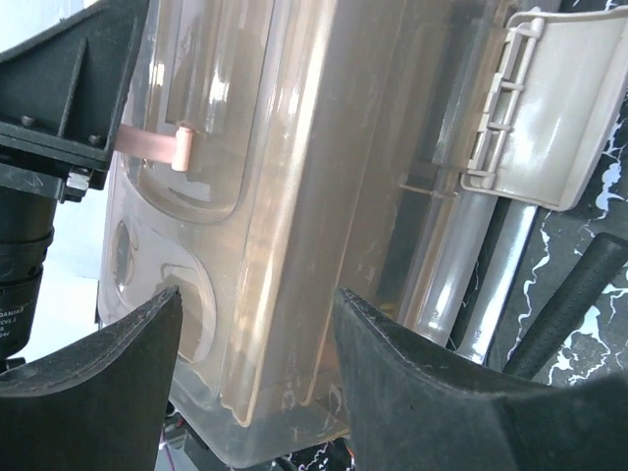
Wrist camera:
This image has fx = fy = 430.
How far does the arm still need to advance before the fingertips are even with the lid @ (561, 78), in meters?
roughly 0.100 meters

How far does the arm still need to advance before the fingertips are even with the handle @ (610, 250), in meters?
roughly 0.071 meters

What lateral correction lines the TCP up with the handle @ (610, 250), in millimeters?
right by 210 millimeters

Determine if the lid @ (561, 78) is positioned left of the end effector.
no

